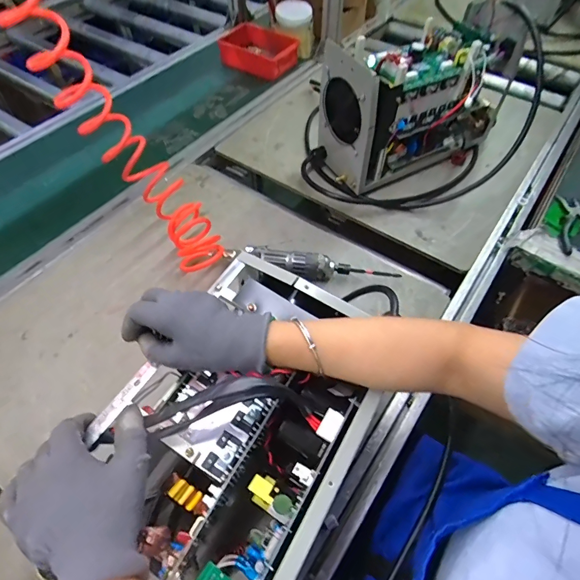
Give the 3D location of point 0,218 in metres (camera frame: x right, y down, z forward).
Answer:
(-0.569, -0.141, 0.754)

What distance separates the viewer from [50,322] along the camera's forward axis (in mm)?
609

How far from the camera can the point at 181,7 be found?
4.692 feet

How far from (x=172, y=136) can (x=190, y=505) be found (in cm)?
77.9

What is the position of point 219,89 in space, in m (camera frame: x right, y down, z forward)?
(-0.184, -0.521, 0.995)

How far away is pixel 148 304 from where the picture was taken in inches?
14.70

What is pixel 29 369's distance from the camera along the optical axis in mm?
568

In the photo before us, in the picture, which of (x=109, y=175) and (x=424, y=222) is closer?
(x=424, y=222)

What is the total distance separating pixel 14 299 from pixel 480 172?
3.019 ft

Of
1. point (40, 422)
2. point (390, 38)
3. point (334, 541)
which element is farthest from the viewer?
point (390, 38)

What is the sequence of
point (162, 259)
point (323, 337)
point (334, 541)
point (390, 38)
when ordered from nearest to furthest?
point (323, 337) < point (334, 541) < point (162, 259) < point (390, 38)

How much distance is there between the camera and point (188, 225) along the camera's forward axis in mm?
650

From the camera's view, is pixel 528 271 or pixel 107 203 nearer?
pixel 528 271

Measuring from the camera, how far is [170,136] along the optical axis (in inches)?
34.35

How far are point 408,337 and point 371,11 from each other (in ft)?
4.26

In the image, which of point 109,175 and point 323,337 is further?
point 109,175

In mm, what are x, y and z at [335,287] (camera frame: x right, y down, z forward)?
(78, -5, 661)

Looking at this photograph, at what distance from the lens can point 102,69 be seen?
107.8cm

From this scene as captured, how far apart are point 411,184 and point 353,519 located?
2.007 ft

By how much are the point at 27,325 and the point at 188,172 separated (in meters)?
0.42

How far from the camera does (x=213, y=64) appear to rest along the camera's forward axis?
3.423ft

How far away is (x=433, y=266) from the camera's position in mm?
692

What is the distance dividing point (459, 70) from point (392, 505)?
722 millimetres
